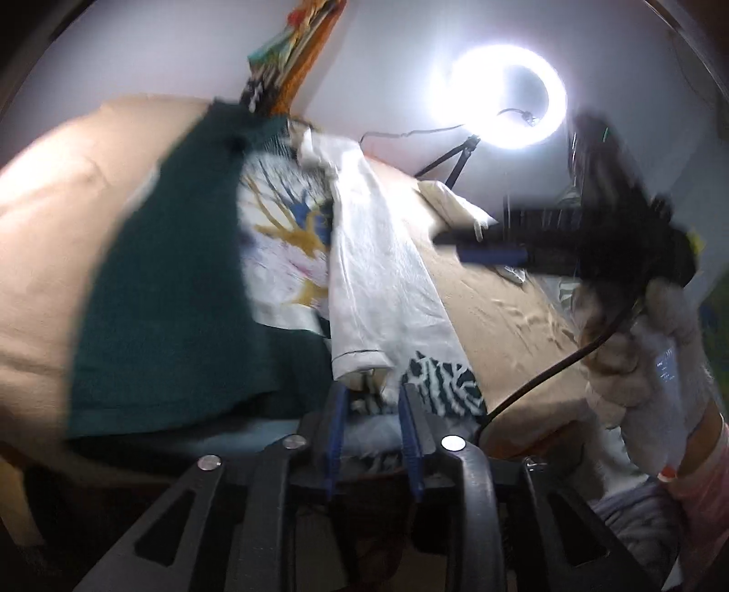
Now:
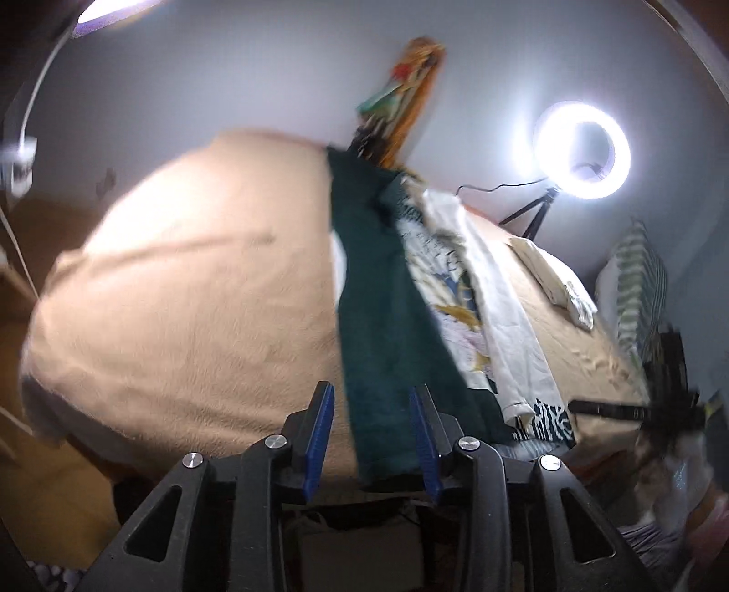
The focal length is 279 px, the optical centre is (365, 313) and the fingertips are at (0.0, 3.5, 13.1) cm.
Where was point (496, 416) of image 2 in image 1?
[315, 370]
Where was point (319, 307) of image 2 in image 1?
[101, 233]
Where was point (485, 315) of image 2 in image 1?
[337, 239]
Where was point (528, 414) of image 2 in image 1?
[379, 368]
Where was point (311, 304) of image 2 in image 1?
[95, 232]
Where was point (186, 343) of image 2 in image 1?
out of view
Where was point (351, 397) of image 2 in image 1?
[83, 328]
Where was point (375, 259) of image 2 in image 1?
[195, 183]
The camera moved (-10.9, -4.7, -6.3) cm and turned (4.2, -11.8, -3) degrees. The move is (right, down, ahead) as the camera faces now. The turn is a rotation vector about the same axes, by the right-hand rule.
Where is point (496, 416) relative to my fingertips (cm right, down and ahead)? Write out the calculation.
In image 1: (315, 370)
Lens distortion: too large to triangulate
Estimated depth ≈ 20.8 cm
Right of the camera ≈ 11.3 cm
Down from the camera ≈ 8.9 cm
Offset = (right, down, depth) - fingertips = (11.3, 8.9, 20.8) - (0.0, 3.5, 13.1) = (11.3, 5.4, 7.7) cm
Would closing now pinch that exact spot? no
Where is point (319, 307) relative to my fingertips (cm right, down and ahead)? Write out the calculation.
In image 1: (101, 233)
Lens distortion: too large to triangulate
Estimated depth ≈ 21.5 cm
Right of the camera = (x - centre x) * depth / focal length = (319 - 365) * 21.5 / 279 = -3.5 cm
Down from the camera = (y - centre y) * depth / focal length = (307 - 313) * 21.5 / 279 = -0.5 cm
Offset = (right, down, depth) - fingertips = (-3.5, -0.5, 21.5) - (0.0, 3.5, 13.1) = (-3.5, -4.0, 8.4) cm
Would closing now pinch that exact spot? no
